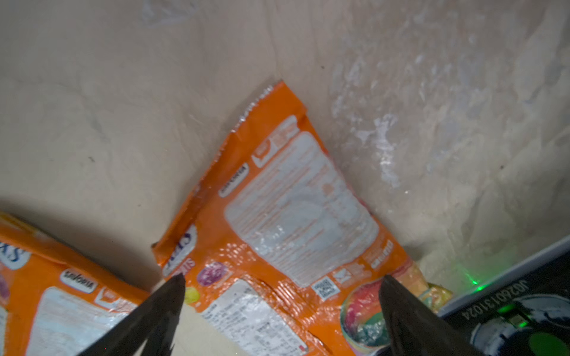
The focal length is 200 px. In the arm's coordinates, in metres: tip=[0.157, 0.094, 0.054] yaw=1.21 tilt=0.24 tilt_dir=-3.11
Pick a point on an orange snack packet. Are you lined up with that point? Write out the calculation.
Orange snack packet: at (282, 251)
Spot straight below the gripper: (282, 267)
Offset right in the picture ~ 0.000 m
Offset up in the picture ~ 0.009 m
Picture right, in the arm's axes = (cos(yaw), sin(yaw)) = (cos(1.21), sin(1.21)) = (0.353, 0.936)
Picture up, in the arm's axes = (-sin(yaw), cos(yaw)) = (-0.936, 0.353)
Move = offset right * picture right + offset up * picture up = 0.000 * (0.353, 0.936) + 0.009 * (-0.936, 0.353) = (-0.008, 0.003) m
New position = tip + move = (0.157, 0.094) + (-0.008, 0.003) = (0.149, 0.097) m
Length of the move = sqrt((-0.008)**2 + 0.003**2) = 0.009 m
Lined up (within 0.02 m)? 0.009 < 0.02, so yes
